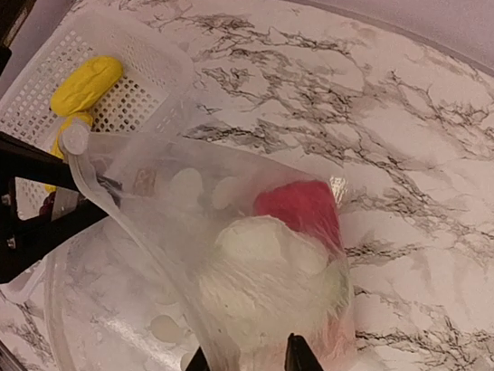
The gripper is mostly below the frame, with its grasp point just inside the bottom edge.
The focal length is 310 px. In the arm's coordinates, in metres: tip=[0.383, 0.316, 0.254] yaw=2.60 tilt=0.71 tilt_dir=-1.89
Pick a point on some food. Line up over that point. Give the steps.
Food: pixel (99, 73)
Spot straight below the gripper: (285, 293)
Gap right in the picture ~ -0.242 m
Gap up in the picture ~ 0.287 m
Picture right, in the arm's axes = (cos(yaw), sin(yaw)) = (cos(2.60), sin(2.60)) = (-0.857, 0.516)
Picture up, in the arm's axes = (-sin(yaw), cos(yaw)) = (-0.516, -0.857)
Move = gap right * picture right + gap up * picture up = -0.242 * (-0.857, 0.516) + 0.287 * (-0.516, -0.857) = (0.059, -0.371) m
New position = tip + move = (0.383, 0.316) + (0.059, -0.371) = (0.442, -0.055) m
Length of the move = sqrt(0.059**2 + (-0.371)**2) = 0.376 m
Lined up already (within 0.02 m)? 0.376 >= 0.02, so no
